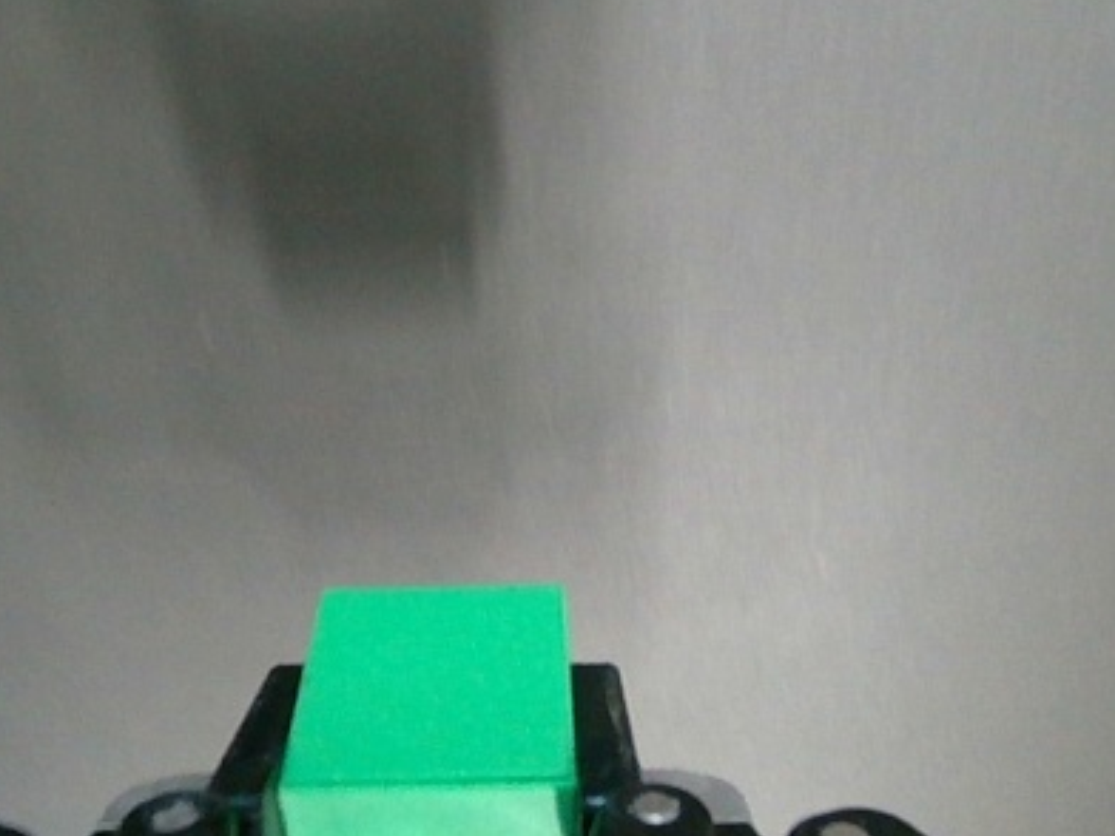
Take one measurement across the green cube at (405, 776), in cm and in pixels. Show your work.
Physical size ~ 3.3 cm
Edge pixels: (282, 779), (575, 773)
Size in pixels = sqrt((575 - 282)**2 + (779 - 773)**2) = 293 px
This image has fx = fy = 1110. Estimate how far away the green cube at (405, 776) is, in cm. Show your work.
Distance from the camera = focal length * physical size / size in pixels = 1110 * 3.3 / 293 = 12.5 cm
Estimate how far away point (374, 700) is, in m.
0.135
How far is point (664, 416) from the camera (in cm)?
21.6
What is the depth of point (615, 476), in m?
0.223
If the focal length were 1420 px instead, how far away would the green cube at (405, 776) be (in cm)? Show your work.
Distance from the camera = focal length * physical size / size in pixels = 1420 * 3.3 / 293 = 16.0 cm
